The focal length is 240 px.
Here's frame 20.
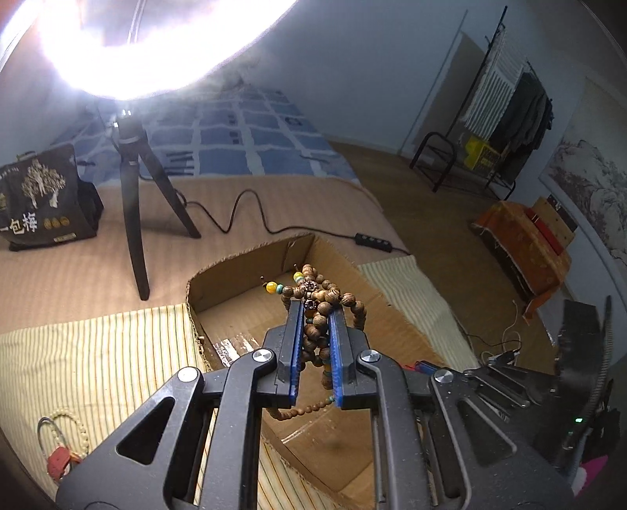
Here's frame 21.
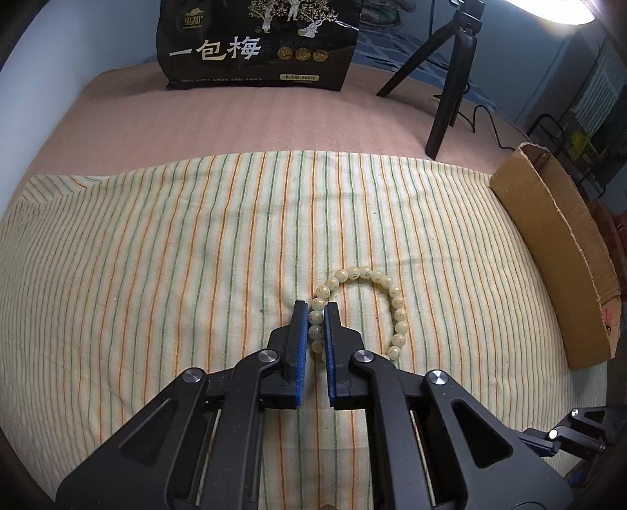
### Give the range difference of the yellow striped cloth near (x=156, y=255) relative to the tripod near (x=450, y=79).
Roughly -5.0cm.

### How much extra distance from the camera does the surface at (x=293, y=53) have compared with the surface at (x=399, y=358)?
My estimate is 8.7cm.

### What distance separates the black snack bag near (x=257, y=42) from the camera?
Somewhere near 19.3cm.

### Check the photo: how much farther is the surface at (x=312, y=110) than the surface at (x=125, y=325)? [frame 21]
It's 12.2cm farther away.

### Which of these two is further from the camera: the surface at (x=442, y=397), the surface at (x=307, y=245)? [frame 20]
The surface at (x=307, y=245), by depth.

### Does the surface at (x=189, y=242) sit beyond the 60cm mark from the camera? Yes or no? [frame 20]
no

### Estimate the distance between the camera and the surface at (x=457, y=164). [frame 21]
Looks like 23.0cm.

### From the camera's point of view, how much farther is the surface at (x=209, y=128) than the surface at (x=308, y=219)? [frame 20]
Just about 19.5cm.

